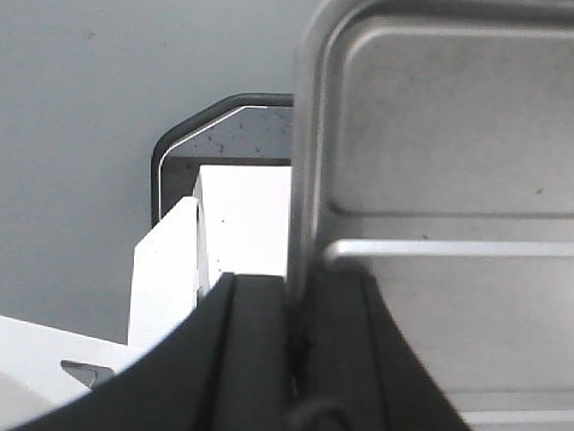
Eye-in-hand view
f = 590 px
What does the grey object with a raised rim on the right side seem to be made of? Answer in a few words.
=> Smooth, dull grey metal
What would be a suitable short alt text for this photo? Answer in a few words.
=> Dark gripper at a grey tray's edge
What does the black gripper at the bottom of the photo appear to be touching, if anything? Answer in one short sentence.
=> It appears to be at the raised rim of a grey, tray-like object.
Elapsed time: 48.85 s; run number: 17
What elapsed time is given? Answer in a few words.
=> 48.85 s
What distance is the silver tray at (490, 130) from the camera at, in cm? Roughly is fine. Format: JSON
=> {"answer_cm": 12}
